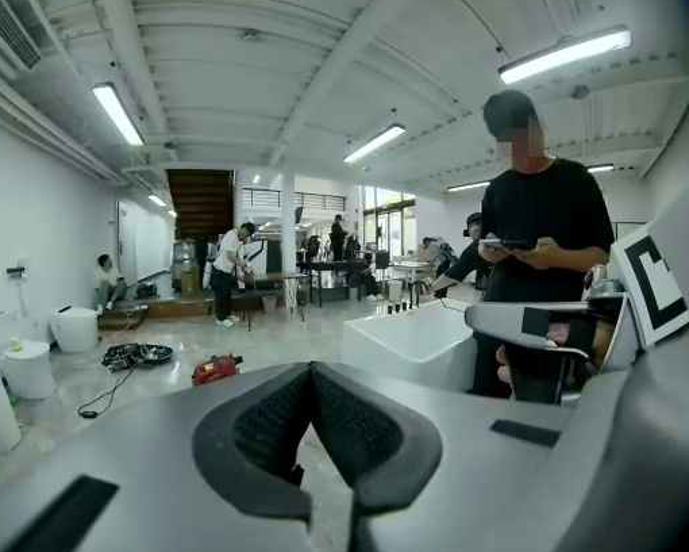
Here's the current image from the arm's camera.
The surface at (401,319) — depth? I need it in meters. Roughly is fine. Digits only. Answer: 1.8
Say whether the surface at (210,352) sits closer to the lens than the surface at (237,294) does. Yes or no? Answer: yes
Depth order question: does the surface at (215,99) come after the surface at (238,126) going away from the camera? Yes or no? Answer: no
How far does the surface at (380,152) lie from the point of view of this shot? I need it in meters. Roughly is fine. Digits only. Answer: 3.4
